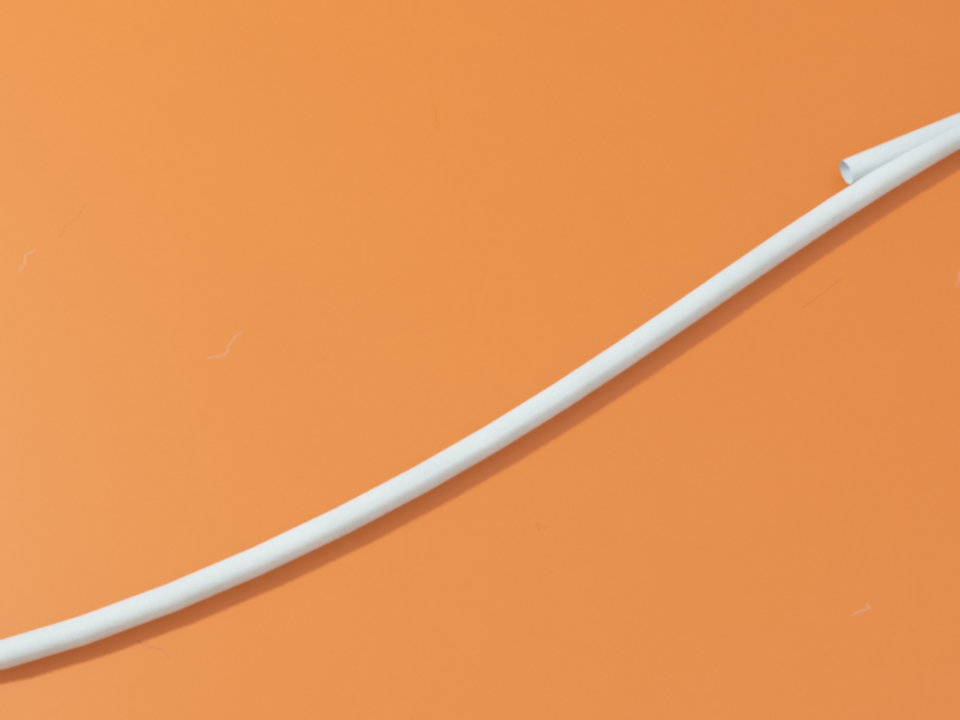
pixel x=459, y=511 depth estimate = 45.9cm.
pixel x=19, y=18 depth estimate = 51.0cm.
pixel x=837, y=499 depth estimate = 46.2cm.
